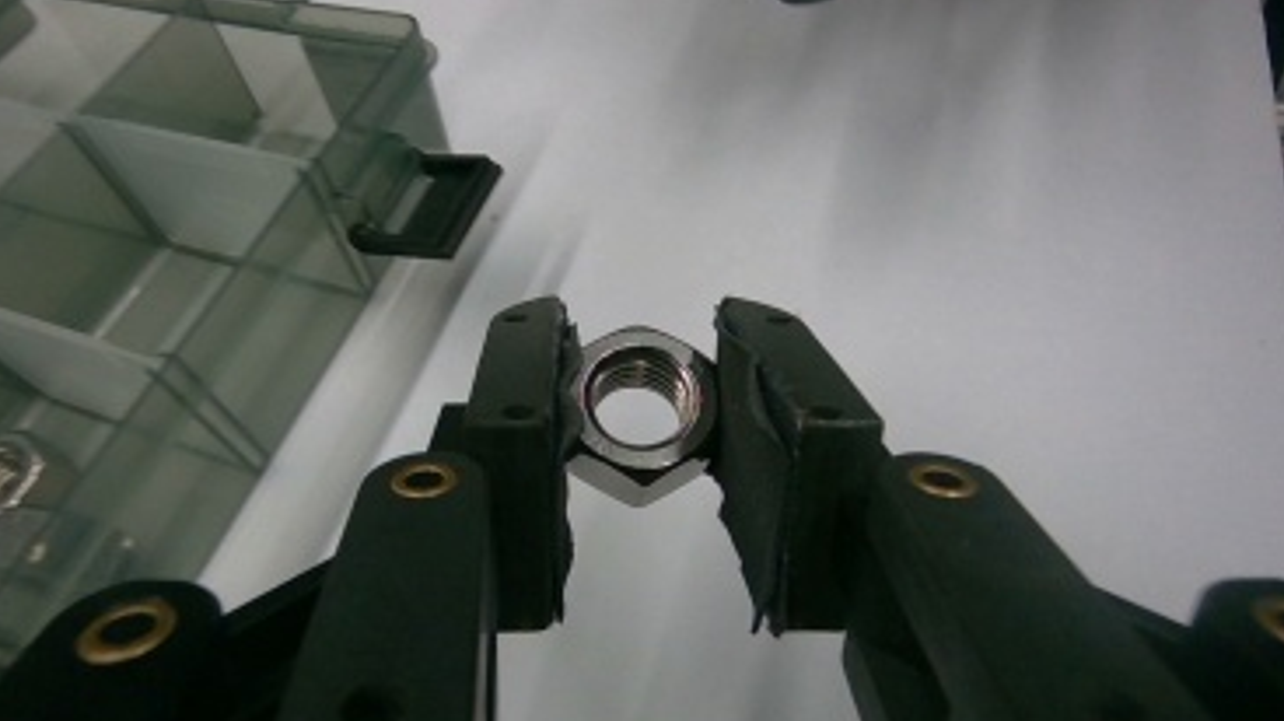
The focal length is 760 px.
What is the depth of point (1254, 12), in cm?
21.0
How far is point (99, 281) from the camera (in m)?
0.183
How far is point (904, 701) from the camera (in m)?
0.069
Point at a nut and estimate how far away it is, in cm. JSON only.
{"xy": [635, 358], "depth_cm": 10.4}
